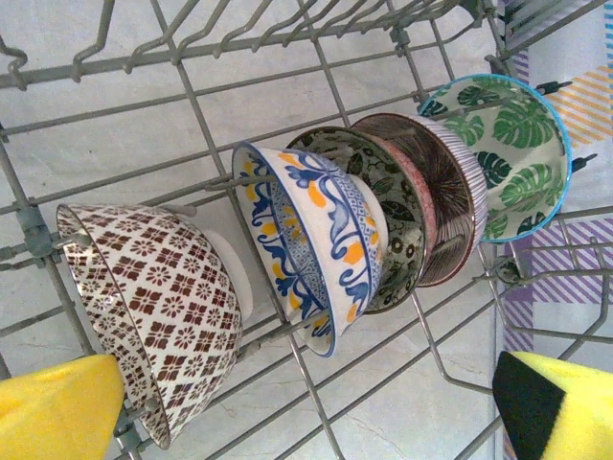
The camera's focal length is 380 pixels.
Is the fingertip distance to the lattice bowl located at <153, 307> shorter than 100 millimetres? Reply YES or NO.
Answer: YES
Right or left: which way to slide the gripper toward the red striped bowl located at <436, 192>?
Answer: right
Is the green-leaf bowl located at <508, 153> on the left or right of the gripper as seen in the photo?
Answer: right
If I'm looking through this camera, how far away is the blue-and-yellow bowl located at <311, 240>? Use millimetres.
Answer: 152 millimetres
Along the approach axis only, how far from the fingertips to the red striped bowl located at <436, 192>? Use millimetres.
Answer: 130 millimetres
How far forward must the end effector still travel before its fingertips come level with the green-leaf bowl located at <508, 153>? Use millimetres.
Answer: 227 millimetres
Sideways adjustment for the blue-and-yellow bowl located at <311, 240>? Use millimetres.
Answer: 2 millimetres right
